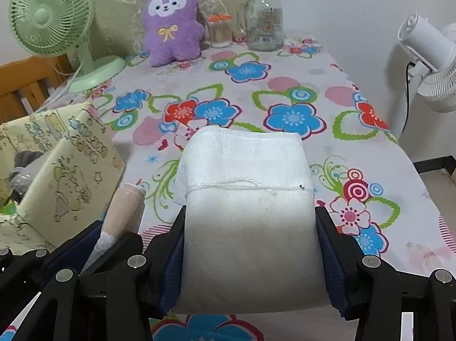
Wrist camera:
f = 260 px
Input: What width must the gripper clear to close on the folded white towel pack?
Options: 0.027 m | 0.055 m
Output: 0.055 m
Input: Please tell me the depth of the folded white towel pack as seen from the camera.
Options: 0.110 m | 0.509 m | 0.237 m
Output: 0.110 m
Input: what is distance between the roll located at column 123, row 208 and the white floor fan located at column 446, row 63
Options: 0.742 m | 1.163 m | 0.473 m | 0.302 m
Output: 0.742 m
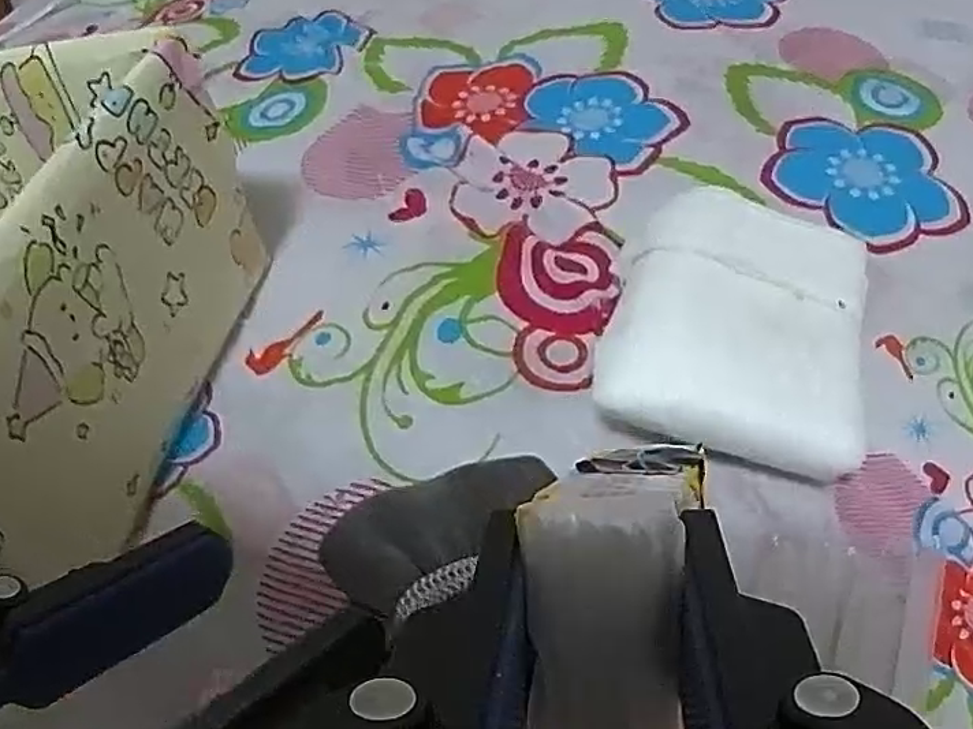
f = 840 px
Input: What width must the gripper clear to close on the white folded soft pack located at column 741, row 347?
Options: 0.007 m | 0.015 m | 0.070 m | 0.032 m
Output: 0.070 m
Input: Please tell me the depth of the yellow fabric box as seen from the camera.
Options: 0.172 m | 0.245 m
Output: 0.172 m
Input: what is distance between the yellow fabric box located at column 56, row 320 and the yellow cartoon tissue pack located at column 604, row 620
Options: 0.269 m | 0.152 m
Output: 0.152 m
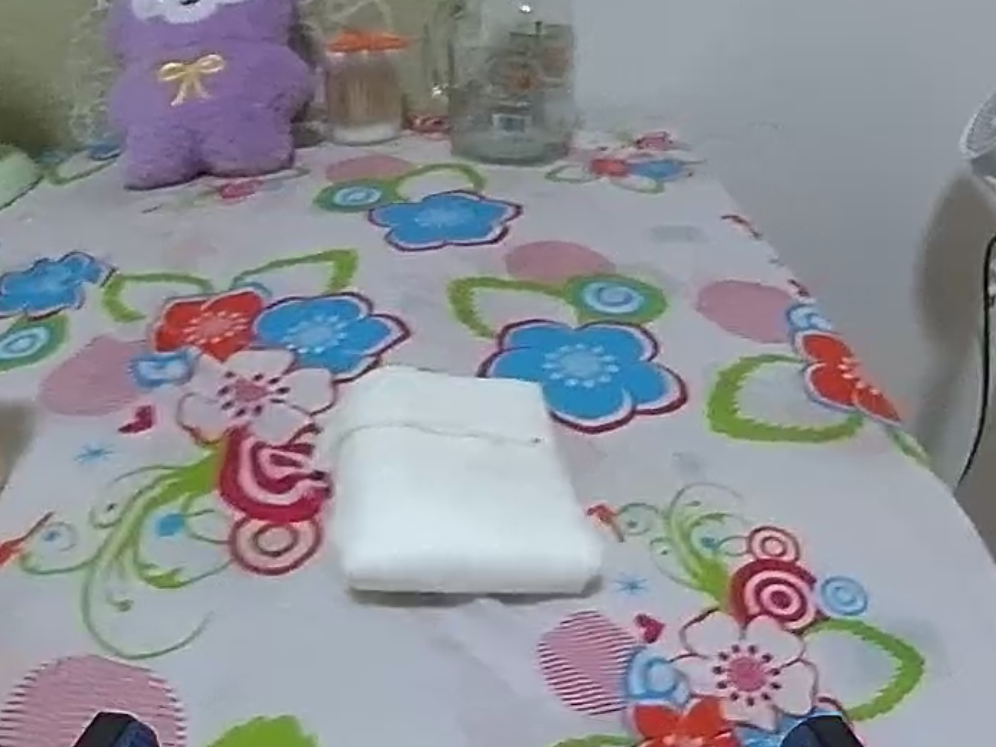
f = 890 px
Input: What width must the gripper clear to close on the soft white terry towel?
Options: 0.022 m | 0.070 m | 0.040 m
Output: 0.070 m
Input: Please tell me the depth of the soft white terry towel as seen from the camera.
Options: 0.451 m | 0.246 m
Output: 0.246 m
Input: what is distance between the matt printed floral cloth located at column 560, row 655 and the fuzzy purple plush located at column 206, row 58
Options: 0.149 m | 0.475 m | 0.266 m
Output: 0.475 m
